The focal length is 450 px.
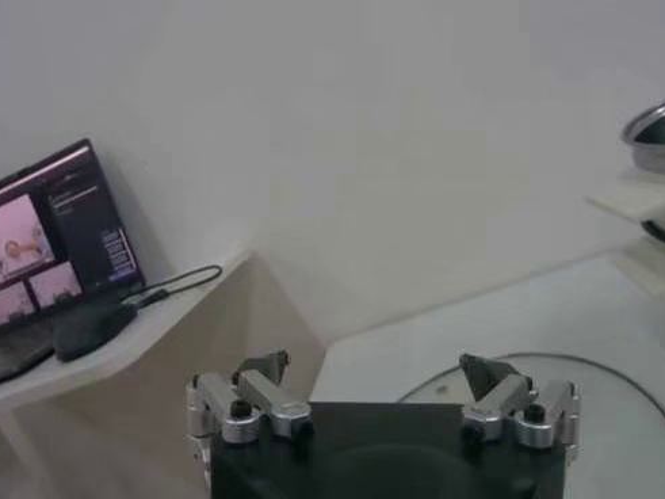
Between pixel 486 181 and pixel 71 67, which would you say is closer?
pixel 486 181

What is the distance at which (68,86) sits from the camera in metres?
0.73

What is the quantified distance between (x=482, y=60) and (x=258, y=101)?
0.32 meters

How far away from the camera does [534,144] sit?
0.60 m

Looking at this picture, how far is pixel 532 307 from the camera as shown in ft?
1.89

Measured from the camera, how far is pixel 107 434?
896 millimetres

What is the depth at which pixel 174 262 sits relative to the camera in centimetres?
77.3

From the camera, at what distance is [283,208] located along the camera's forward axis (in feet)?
2.31

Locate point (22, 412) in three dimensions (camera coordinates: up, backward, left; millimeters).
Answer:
(-328, -920, 622)

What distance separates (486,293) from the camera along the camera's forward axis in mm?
664

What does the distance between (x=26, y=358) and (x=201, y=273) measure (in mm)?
222

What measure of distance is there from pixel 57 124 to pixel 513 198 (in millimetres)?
729

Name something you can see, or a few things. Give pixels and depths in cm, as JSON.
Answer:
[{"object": "laptop", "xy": [39, 231], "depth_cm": 77.5}, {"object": "cover", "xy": [629, 422], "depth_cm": 35.0}]

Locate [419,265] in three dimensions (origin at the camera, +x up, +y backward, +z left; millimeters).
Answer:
(-24, -681, -134)

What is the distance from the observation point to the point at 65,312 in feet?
2.56

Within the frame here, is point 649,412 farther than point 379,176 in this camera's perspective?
No

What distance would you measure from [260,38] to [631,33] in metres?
0.49

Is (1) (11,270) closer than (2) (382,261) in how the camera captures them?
No
